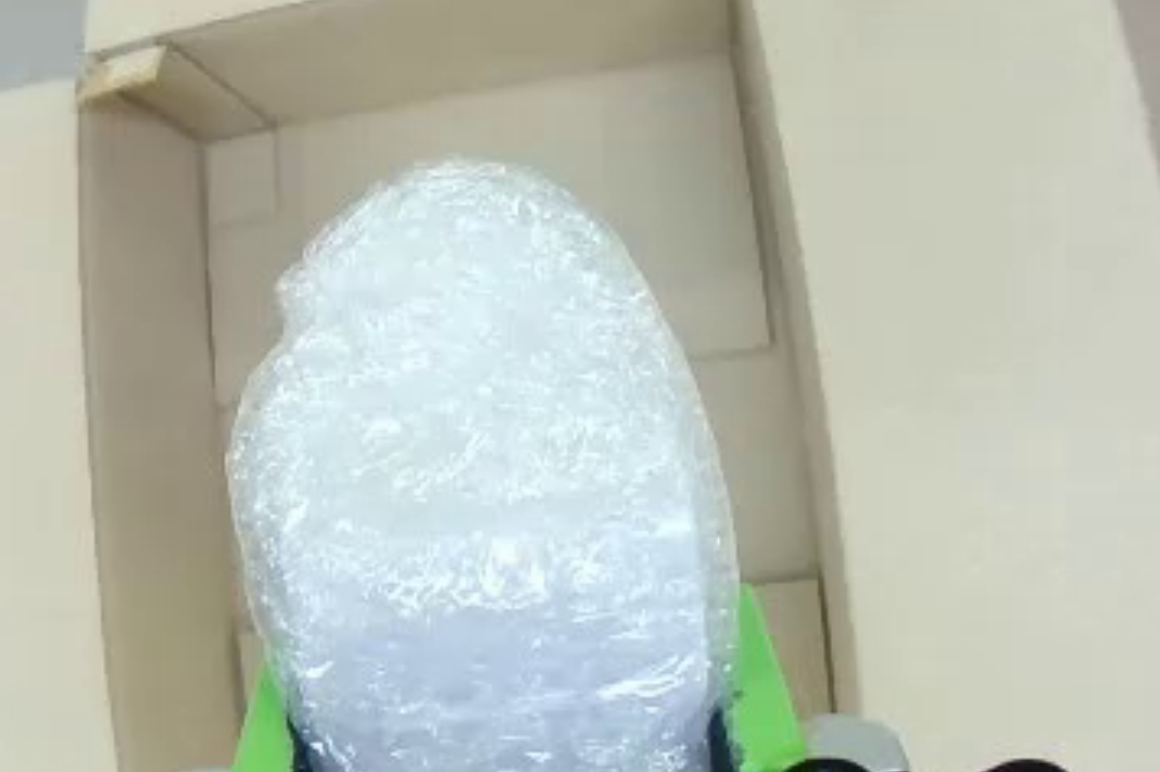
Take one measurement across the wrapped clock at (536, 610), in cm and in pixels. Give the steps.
Real size ≈ 5.2 cm
Edges: (272, 660), (736, 573)
Size in the image = sqrt((736 - 272)^2 + (660 - 573)^2) = 472 px
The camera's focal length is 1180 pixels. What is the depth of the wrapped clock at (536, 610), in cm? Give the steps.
Distance from the camera = focal length * real size / size in the image = 1180 * 5.2 / 472 = 13.0 cm
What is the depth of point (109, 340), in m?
0.436
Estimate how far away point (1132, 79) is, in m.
0.325
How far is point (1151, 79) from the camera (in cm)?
42.3
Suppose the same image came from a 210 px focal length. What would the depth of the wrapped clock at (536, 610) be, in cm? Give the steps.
Distance from the camera = focal length * real size / size in the image = 210 * 5.2 / 472 = 2.3 cm
